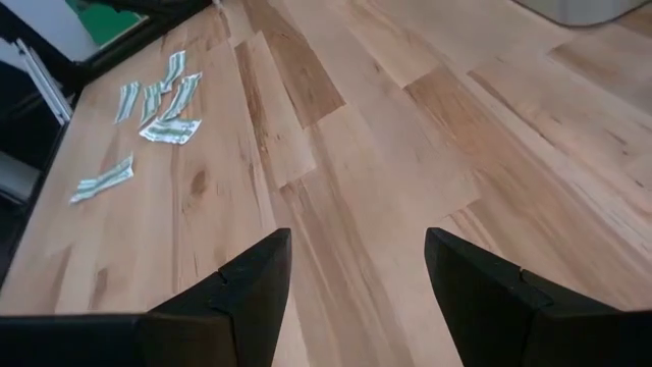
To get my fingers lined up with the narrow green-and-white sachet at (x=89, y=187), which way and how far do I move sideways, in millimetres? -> left: 299 mm
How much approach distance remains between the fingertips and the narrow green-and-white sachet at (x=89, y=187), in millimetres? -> 265 mm
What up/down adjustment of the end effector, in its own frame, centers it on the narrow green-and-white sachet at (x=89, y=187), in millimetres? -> down: 85 mm
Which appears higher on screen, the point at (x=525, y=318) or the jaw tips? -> the jaw tips
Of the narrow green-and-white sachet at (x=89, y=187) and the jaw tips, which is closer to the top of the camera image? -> the narrow green-and-white sachet at (x=89, y=187)
